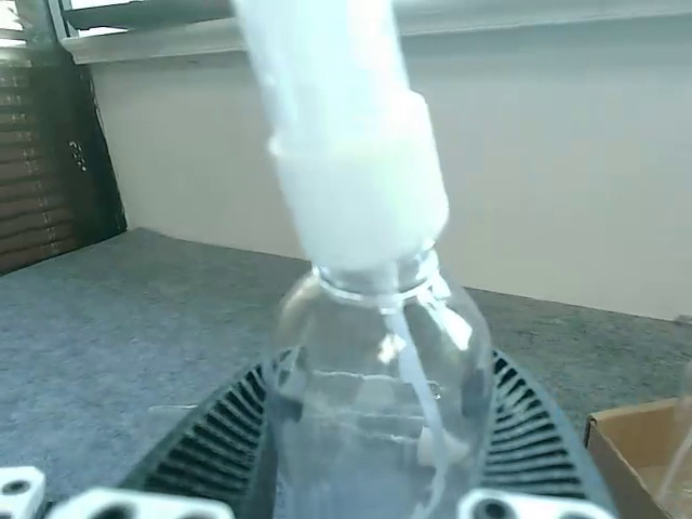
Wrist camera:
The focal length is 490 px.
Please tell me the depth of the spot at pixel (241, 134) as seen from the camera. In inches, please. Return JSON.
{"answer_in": 23.1}
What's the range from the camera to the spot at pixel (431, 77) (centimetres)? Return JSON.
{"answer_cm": 44.8}
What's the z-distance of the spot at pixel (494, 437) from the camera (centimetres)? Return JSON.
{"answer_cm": 9.5}
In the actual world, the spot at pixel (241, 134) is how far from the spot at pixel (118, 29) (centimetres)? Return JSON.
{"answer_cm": 20.7}
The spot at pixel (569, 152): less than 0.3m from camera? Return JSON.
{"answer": false}
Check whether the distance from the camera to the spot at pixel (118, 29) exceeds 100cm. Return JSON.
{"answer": false}
